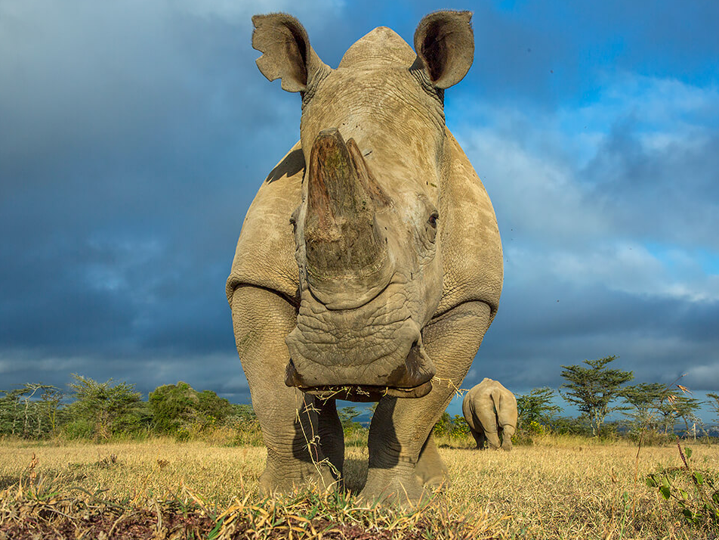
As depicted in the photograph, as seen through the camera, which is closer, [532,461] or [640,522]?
[640,522]

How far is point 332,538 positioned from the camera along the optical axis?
213 centimetres

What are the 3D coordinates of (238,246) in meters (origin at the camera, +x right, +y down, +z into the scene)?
(-0.81, -0.16, 4.24)

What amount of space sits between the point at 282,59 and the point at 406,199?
178cm

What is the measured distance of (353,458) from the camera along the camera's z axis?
8.19 metres

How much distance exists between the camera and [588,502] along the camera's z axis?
394 centimetres

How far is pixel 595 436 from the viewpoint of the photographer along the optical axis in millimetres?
15932

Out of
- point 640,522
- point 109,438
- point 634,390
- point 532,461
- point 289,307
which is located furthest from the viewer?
point 634,390

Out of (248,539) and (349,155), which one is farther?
(349,155)

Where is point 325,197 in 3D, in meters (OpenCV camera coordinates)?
(-0.14, -0.29, 2.57)

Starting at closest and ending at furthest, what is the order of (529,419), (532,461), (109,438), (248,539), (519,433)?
(248,539) → (532,461) → (109,438) → (519,433) → (529,419)

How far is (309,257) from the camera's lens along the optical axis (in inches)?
104

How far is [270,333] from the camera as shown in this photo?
3.97 m

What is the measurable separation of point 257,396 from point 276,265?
847 millimetres

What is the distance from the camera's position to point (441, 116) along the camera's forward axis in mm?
4171

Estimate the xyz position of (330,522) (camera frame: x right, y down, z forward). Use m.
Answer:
(-0.11, 0.92, 2.30)

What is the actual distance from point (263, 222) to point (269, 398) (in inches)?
44.3

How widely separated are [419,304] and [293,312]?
4.30ft

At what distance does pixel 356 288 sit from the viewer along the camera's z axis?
104 inches

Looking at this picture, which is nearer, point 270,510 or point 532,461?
point 270,510

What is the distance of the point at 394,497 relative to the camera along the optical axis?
3857 mm

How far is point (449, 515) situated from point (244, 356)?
2.04m

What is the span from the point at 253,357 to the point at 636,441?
14563 millimetres
